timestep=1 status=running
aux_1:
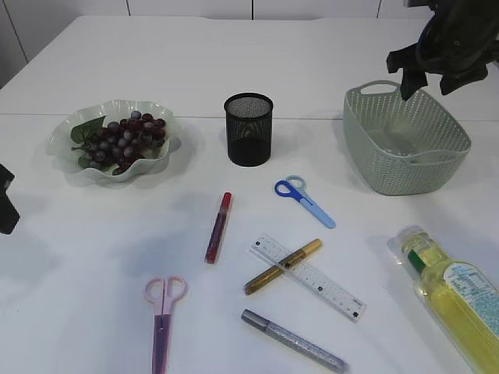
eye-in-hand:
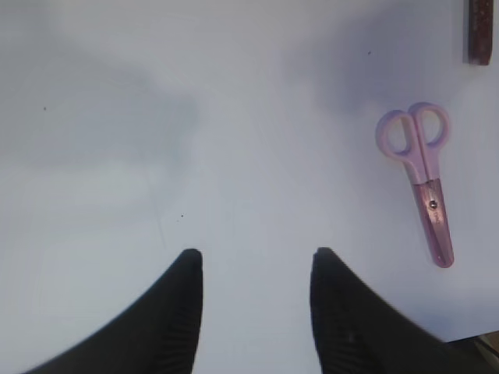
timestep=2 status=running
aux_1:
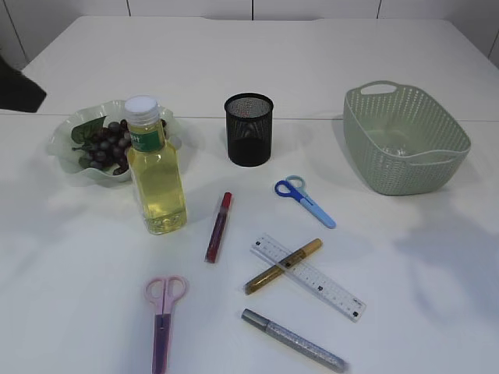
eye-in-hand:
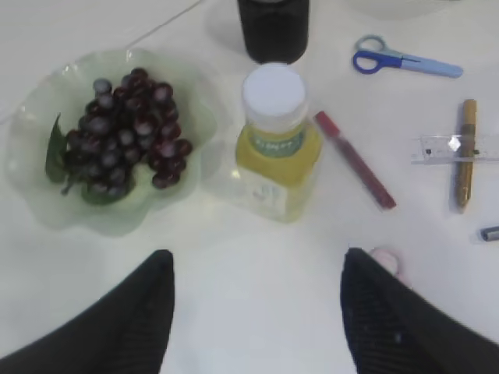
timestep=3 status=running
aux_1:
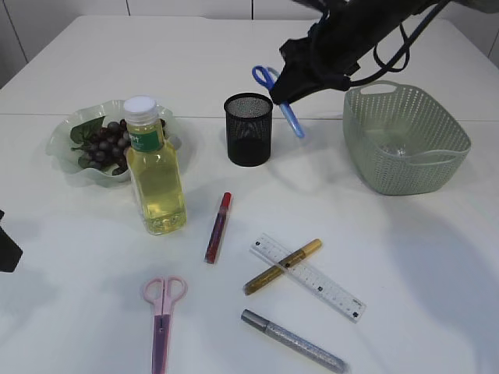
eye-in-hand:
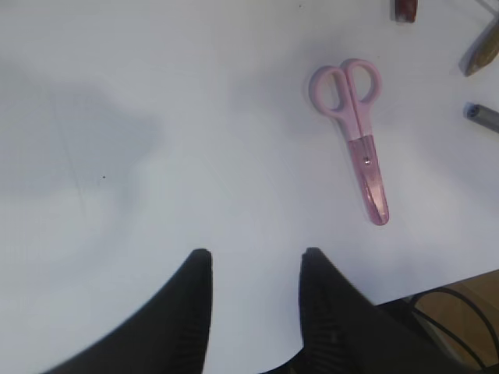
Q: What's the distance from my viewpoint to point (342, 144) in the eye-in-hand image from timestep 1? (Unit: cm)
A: Around 27.7cm.
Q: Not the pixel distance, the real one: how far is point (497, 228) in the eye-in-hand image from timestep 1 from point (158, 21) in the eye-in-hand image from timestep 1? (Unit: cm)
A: Best guess: 29.0cm.
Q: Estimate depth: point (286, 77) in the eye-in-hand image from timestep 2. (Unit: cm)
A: 22.9cm or so.
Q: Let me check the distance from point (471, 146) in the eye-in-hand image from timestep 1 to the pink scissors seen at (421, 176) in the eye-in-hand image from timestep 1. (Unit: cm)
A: ~4.6cm
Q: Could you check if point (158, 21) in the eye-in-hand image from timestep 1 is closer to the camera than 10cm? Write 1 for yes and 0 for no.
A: 0
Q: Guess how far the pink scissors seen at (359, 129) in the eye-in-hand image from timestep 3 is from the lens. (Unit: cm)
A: Depth: 27.9cm.
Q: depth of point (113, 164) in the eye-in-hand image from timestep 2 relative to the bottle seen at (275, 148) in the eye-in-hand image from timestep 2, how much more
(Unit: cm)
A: 15.3cm farther.
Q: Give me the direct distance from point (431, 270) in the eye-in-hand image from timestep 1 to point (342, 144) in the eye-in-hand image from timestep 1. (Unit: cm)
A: 12.0cm or so.
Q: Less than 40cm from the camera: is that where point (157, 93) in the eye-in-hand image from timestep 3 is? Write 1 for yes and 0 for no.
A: 1
